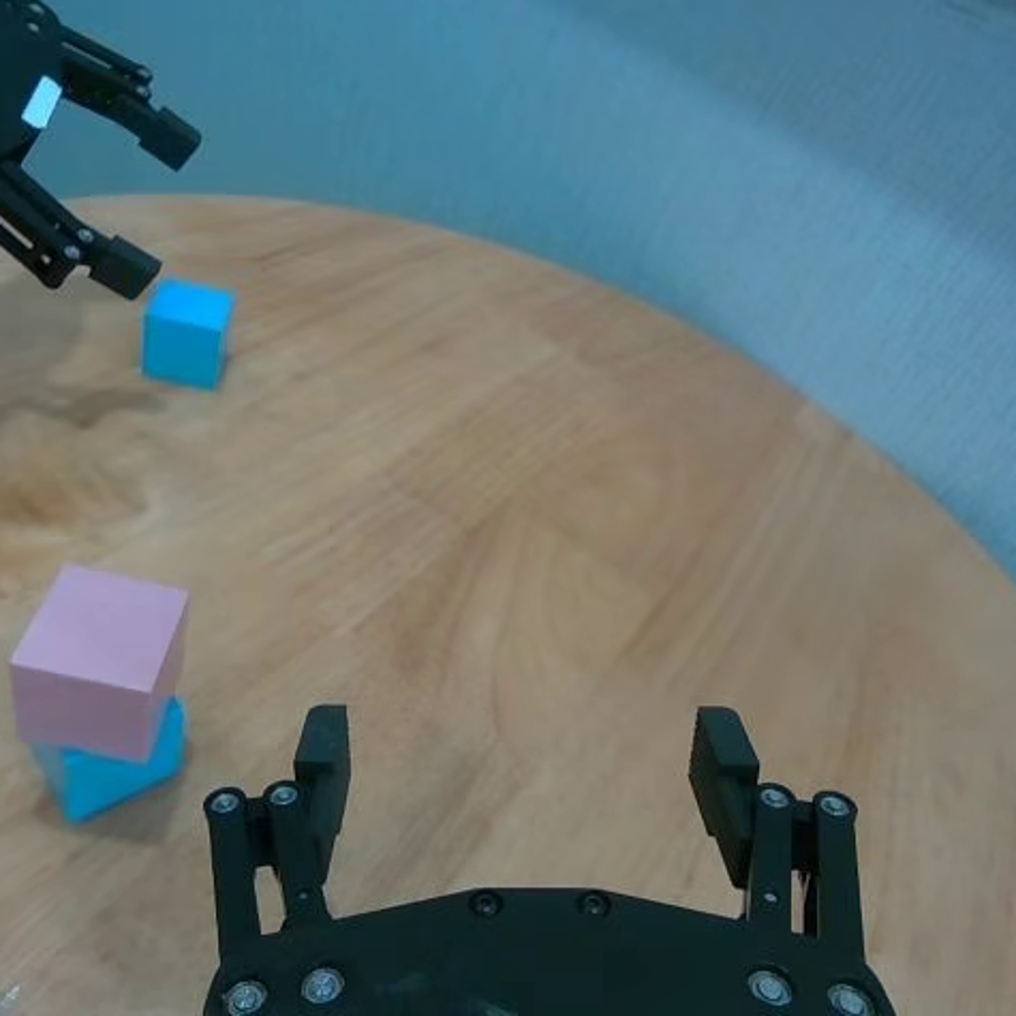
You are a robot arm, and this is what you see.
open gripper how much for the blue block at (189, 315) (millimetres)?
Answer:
~32 millimetres
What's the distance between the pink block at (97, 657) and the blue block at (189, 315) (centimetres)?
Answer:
~19.2 centimetres
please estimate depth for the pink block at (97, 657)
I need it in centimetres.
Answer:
~18.3 centimetres
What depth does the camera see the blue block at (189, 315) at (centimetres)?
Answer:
~33.8 centimetres
